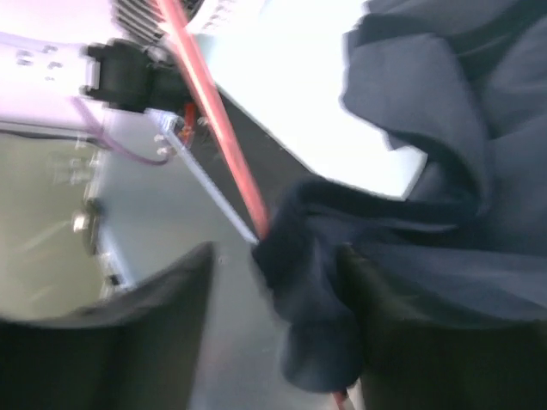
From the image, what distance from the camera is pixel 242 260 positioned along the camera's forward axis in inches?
17.57

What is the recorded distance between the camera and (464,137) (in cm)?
18.8

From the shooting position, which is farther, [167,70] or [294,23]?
[167,70]

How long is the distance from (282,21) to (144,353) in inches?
15.81

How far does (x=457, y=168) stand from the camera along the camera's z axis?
0.198m

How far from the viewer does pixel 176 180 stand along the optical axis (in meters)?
0.567

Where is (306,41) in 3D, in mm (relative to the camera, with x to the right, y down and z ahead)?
(36, -177, 362)

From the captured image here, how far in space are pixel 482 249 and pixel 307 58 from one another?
0.861ft

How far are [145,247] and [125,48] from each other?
1.228 ft

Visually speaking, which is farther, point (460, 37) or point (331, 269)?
point (460, 37)

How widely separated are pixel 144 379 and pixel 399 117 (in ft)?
0.702

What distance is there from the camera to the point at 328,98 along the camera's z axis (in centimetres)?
34.4

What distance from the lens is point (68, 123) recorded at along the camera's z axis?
2.481 feet

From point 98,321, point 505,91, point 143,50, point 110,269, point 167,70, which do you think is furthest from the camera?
point 110,269

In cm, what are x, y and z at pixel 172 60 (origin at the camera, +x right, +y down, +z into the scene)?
(-15.6, -22.3, 51.8)

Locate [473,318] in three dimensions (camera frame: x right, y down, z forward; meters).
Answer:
(0.038, 0.022, 0.063)

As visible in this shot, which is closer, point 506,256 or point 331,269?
point 331,269

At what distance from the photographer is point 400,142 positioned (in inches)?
11.16

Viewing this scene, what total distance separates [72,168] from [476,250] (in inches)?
35.27

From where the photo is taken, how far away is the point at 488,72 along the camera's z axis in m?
0.198

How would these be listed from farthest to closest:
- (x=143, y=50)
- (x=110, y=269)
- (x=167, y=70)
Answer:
1. (x=110, y=269)
2. (x=167, y=70)
3. (x=143, y=50)

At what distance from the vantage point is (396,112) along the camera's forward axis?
22.6 centimetres

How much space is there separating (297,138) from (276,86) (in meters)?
0.073
